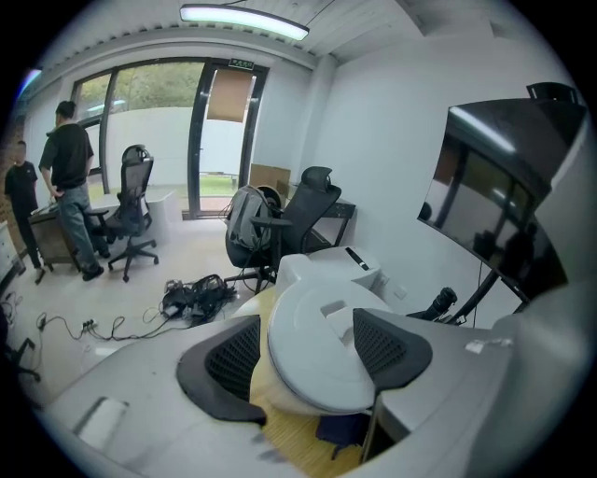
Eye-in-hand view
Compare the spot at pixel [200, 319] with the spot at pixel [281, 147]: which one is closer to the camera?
the spot at pixel [200, 319]

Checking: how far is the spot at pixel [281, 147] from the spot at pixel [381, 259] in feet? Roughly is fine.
roughly 6ft

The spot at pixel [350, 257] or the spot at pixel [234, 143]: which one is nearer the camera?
the spot at pixel [350, 257]

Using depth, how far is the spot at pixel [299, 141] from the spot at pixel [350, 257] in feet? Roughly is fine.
roughly 6ft

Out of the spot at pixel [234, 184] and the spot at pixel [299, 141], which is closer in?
the spot at pixel [299, 141]

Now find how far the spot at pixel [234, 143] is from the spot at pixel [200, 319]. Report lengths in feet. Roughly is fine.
roughly 7ft

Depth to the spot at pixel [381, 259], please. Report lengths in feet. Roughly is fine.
roughly 4ft

